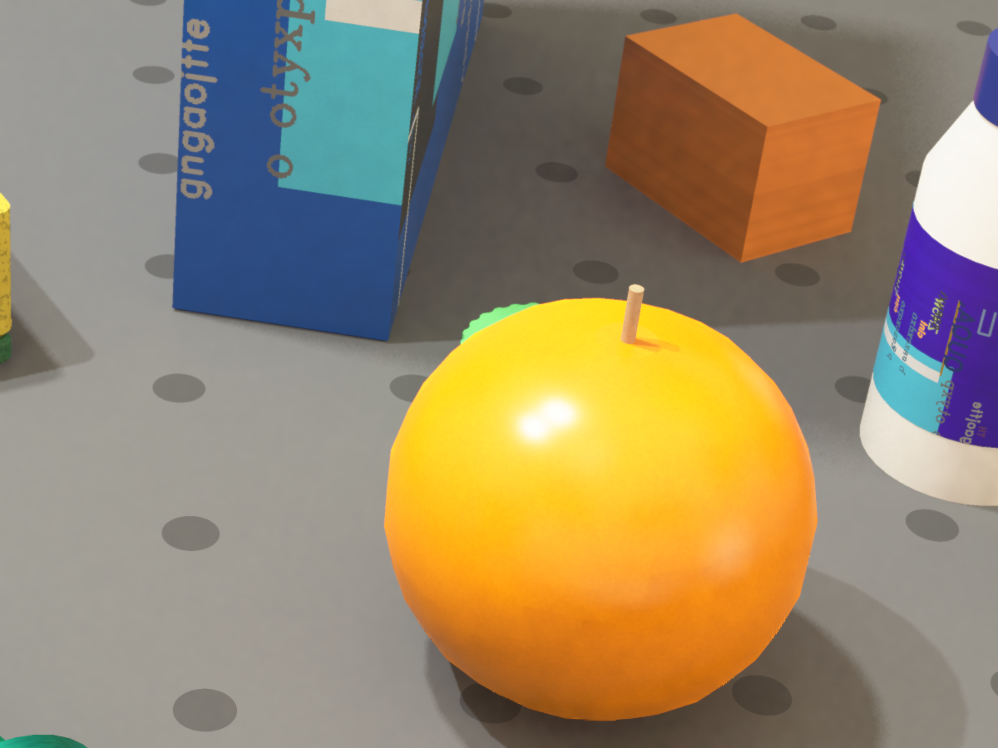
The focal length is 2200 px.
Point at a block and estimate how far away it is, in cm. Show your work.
Pixel: (740, 135)
Opposite edges: (620, 67), (856, 208)
Span in the image = √((856 − 620)² + (208 − 67)²) = 275 px
Physical span ≈ 7.0 cm
Depth = focal length × physical span / span in the image = 2200 × 7.0 / 275 = 56.0 cm
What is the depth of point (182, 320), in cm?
49.5
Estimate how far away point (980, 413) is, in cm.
45.6
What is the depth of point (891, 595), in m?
0.439
